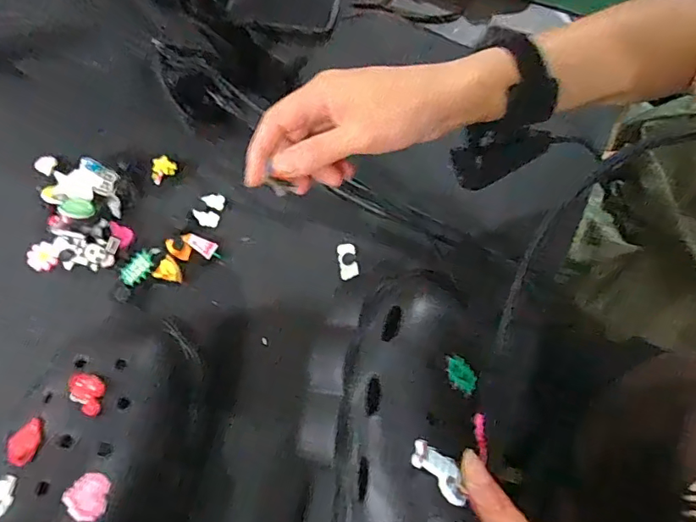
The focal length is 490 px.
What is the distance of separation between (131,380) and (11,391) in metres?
0.13

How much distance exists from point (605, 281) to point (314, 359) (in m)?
0.68

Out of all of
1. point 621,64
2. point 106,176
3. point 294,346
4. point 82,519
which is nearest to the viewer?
point 82,519

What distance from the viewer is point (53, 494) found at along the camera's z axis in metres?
0.26

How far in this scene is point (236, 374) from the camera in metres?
0.38

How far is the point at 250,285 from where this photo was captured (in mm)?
411

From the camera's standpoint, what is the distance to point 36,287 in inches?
16.01

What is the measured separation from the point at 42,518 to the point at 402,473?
0.603ft

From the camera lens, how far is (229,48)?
1.517 feet

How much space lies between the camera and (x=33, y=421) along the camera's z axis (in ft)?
0.95

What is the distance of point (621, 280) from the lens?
79.9cm

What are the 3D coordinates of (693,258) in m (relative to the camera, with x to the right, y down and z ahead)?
(0.532, -0.003, 0.758)

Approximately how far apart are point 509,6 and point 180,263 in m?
0.60

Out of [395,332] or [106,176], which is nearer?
[395,332]

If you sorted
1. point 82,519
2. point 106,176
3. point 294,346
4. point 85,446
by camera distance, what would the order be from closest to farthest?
point 82,519 → point 85,446 → point 294,346 → point 106,176

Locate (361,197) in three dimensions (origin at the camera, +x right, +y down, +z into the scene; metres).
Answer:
(0.012, -0.054, 0.422)

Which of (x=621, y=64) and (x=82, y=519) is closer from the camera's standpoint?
(x=82, y=519)

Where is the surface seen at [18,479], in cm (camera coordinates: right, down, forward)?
(-18.3, 12.1, 27.3)

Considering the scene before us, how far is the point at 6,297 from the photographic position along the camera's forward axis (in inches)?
15.93

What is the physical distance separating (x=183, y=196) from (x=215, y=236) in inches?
1.95

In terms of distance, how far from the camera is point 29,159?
18.13 inches

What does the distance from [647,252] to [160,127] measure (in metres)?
0.73
